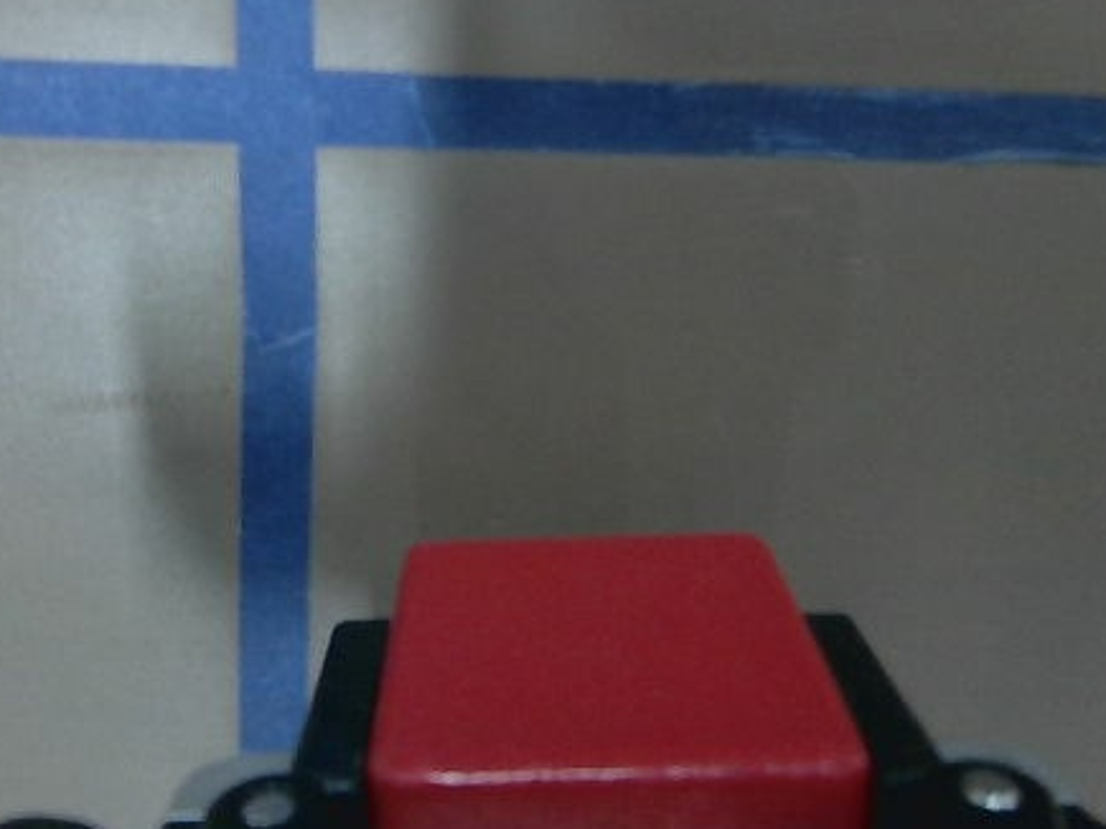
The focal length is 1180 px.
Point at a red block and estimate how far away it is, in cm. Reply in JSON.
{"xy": [611, 700], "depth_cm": 13.2}
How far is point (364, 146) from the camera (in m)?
0.171
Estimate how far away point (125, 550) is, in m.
0.181
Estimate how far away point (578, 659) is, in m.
0.139
